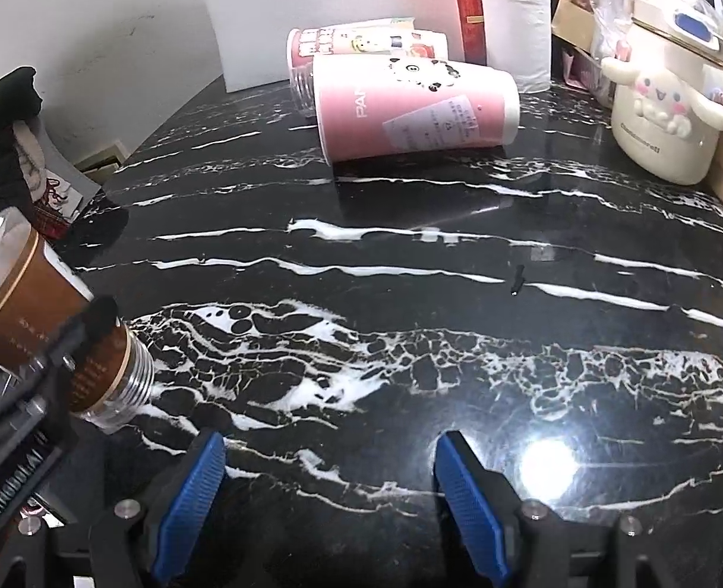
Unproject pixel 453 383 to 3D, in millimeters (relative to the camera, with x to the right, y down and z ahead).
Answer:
(40, 38, 152)

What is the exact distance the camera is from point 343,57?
212 millimetres

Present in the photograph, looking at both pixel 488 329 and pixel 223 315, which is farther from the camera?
pixel 223 315

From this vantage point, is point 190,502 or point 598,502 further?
point 598,502

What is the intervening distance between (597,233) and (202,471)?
0.237 metres

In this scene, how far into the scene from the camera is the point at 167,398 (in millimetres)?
170

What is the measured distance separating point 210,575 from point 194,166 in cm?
35.9

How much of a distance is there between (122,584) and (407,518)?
0.107m

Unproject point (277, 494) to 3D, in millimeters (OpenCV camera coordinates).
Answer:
(-34, 83, 133)

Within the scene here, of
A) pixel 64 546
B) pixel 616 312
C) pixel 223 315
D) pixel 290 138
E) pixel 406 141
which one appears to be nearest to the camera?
pixel 64 546

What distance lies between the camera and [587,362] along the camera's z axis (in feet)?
0.477

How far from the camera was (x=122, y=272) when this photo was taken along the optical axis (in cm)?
25.1

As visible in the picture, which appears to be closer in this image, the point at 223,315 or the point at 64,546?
the point at 64,546

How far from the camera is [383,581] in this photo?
0.344ft

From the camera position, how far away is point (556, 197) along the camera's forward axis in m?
0.217

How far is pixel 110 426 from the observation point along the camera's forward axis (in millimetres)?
160

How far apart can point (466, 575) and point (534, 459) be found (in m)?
0.053

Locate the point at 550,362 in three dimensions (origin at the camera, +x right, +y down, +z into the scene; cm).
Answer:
(8.7, 2.9, 14.9)

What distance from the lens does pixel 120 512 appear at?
6.0 cm

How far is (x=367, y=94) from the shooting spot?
210mm

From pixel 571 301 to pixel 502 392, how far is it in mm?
65

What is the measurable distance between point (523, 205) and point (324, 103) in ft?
0.460

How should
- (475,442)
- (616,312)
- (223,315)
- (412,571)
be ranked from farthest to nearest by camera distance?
(223,315)
(616,312)
(475,442)
(412,571)
